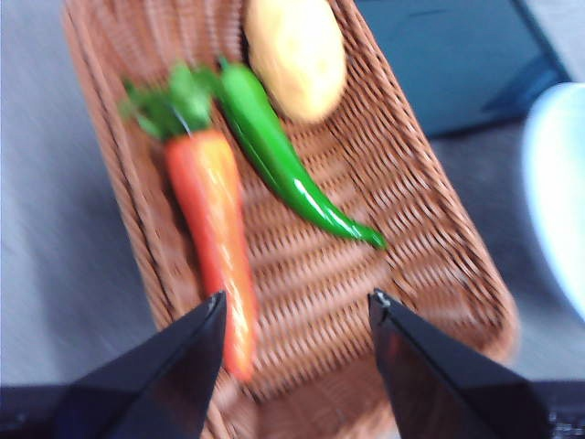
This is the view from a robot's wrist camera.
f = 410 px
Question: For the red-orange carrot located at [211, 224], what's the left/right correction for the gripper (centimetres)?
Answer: Left: 5.2 centimetres

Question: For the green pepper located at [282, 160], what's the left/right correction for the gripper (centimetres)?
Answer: Left: 1.2 centimetres

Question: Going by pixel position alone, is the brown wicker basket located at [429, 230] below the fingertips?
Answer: No

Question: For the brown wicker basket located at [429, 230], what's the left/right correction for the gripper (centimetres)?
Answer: Right: 8.6 centimetres

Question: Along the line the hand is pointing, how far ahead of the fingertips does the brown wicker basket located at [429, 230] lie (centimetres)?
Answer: Approximately 15.3 centimetres

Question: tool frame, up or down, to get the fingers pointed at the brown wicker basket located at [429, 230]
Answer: Down

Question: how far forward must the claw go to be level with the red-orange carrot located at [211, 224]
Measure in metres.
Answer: Approximately 0.118 metres

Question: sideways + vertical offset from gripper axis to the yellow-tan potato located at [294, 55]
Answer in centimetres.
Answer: Left: 0.4 centimetres and up: 7.7 centimetres

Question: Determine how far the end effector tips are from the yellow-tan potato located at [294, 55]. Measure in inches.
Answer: Approximately 7.9 inches

